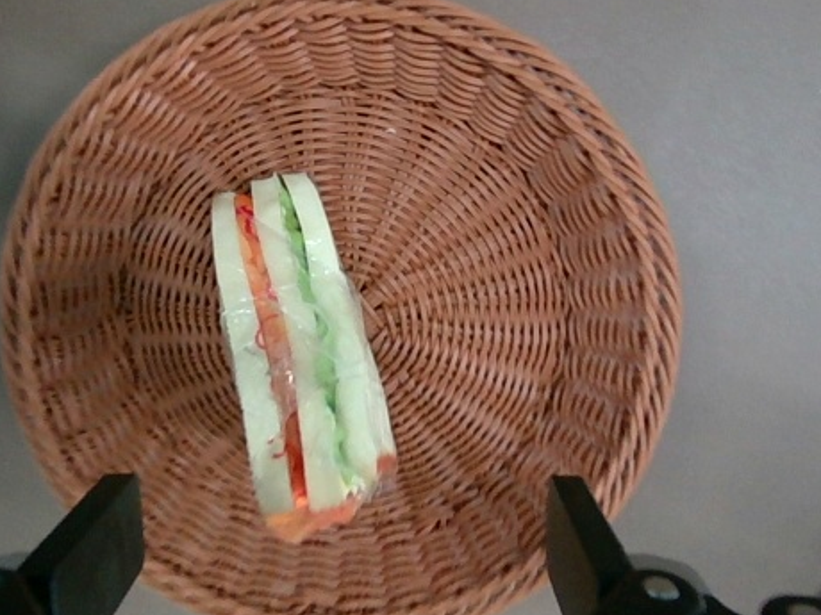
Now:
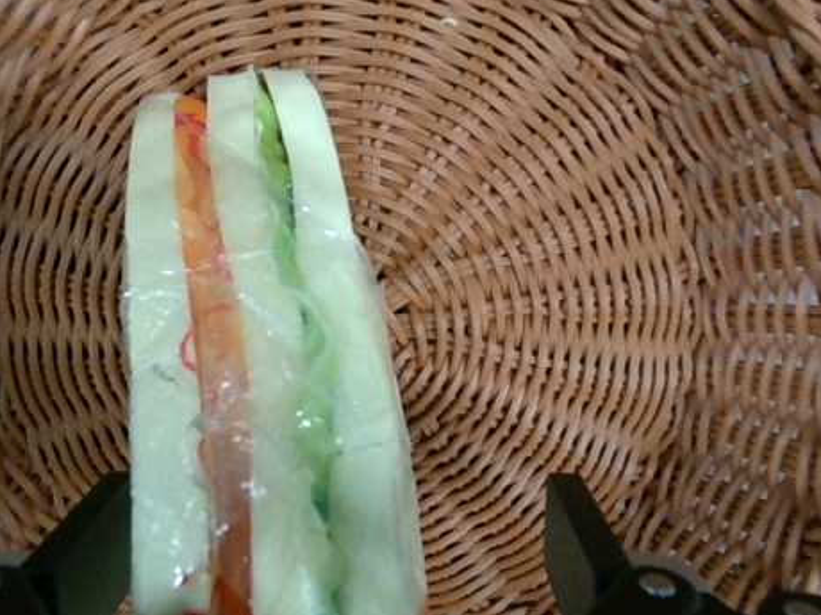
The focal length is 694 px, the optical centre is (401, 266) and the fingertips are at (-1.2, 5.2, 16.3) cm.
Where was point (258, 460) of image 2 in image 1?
[299, 387]
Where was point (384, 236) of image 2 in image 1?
[363, 263]
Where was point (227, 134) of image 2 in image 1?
[265, 217]
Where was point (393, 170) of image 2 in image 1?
[365, 224]
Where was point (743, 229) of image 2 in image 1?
[580, 240]
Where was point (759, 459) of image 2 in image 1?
[601, 379]
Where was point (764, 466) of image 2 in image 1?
[604, 382]
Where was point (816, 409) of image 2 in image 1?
[624, 344]
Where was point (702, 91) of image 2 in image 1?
[544, 161]
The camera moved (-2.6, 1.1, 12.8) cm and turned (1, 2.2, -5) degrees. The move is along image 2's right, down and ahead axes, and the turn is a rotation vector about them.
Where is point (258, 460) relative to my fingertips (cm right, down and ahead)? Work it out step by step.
Same point in image 1: (299, 387)
Lens distortion: small
Corrected for the turn = (299, 387) rotated by (-1, -2.2, 5) degrees = (260, 390)
Parallax in y = 390 - 460 = -70 px
Pixels from centre = 390 - 266 = 124 px
Depth = (focal length × move down - pixels from centre × move ahead) / parallax = (694 × 1.1 - 124 × 12.8) / (-70) = (763.4 - 1587.2) / (-70) = -823.8 / (-70) = 11.8 cm
Right of the camera = (x - centre x) × depth / focal length = (258 - 401) × 11.8 / 694 = -2.4 cm
Down from the camera = (y - centre y) × depth / focal length = (460 - 266) × 11.8 / 694 = 3.3 cm
From the fingertips = (right, down, depth) - fingertips = (-2.4, 3.3, 11.8) - (-1.2, 5.2, 16.3) = (-1.2, -1.9, -4.5) cm
Between the fingers? no
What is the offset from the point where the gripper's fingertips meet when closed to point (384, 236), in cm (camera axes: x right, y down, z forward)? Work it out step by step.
Same point in image 1: (363, 263)
Lens distortion: small
Corrected for the turn = (363, 263) rotated by (-1, -2.2, 5) degrees = (336, 271)
Parallax in x = 336 - 384 = -48 px
Pixels from centre = 336 - 401 = -65 px
Depth = (focal length × move right - pixels from centre × move ahead) / parallax = (694 × (-2.6) - (-65) × 12.8) / (-48) = (-1804.4 - (-832)) / (-48) = -972.4 / (-48) = 20.3 cm
Right of the camera = (x - centre x) × depth / focal length = (384 - 401) × 20.3 / 694 = -0.5 cm
Down from the camera = (y - centre y) × depth / focal length = (236 - 266) × 20.3 / 694 = -0.9 cm
From the fingertips = (right, down, depth) - fingertips = (-0.5, -0.9, 20.3) - (-1.2, 5.2, 16.3) = (0.7, -6.1, 4.0) cm
Between the fingers? no
